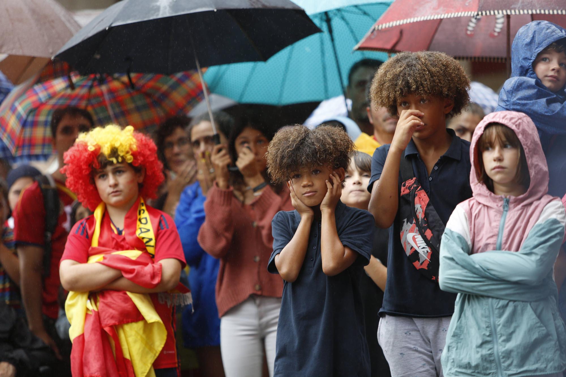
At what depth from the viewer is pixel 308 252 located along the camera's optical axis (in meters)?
5.71

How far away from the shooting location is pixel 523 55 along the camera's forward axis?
20.1ft

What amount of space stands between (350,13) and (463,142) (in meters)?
4.29

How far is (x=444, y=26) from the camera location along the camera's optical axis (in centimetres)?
937

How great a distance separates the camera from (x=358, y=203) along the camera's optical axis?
7449mm

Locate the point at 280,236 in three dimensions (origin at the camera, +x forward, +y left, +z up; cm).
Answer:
(587, 1, -23)

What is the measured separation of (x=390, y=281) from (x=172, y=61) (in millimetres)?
3873

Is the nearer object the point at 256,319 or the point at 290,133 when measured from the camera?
the point at 290,133

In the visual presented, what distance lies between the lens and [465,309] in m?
5.04

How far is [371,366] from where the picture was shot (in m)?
7.22

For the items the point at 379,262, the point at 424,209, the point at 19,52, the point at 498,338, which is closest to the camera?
the point at 498,338

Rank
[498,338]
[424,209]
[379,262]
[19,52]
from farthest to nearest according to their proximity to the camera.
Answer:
[19,52] → [379,262] → [424,209] → [498,338]

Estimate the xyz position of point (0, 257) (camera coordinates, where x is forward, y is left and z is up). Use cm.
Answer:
(959, 217, -53)

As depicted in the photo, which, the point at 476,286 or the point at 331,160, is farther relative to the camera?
the point at 331,160

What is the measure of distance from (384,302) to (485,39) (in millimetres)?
4006

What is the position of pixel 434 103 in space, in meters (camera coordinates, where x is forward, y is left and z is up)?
(5.68, -0.69, 0.39)

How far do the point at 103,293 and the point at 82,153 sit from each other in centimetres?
100

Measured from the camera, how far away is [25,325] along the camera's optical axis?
30.0ft

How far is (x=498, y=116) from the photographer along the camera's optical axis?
5086 mm

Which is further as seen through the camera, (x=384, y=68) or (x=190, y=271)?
(x=190, y=271)

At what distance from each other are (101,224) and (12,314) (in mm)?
1657

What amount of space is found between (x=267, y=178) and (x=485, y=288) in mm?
4786

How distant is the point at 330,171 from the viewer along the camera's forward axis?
5.80 meters
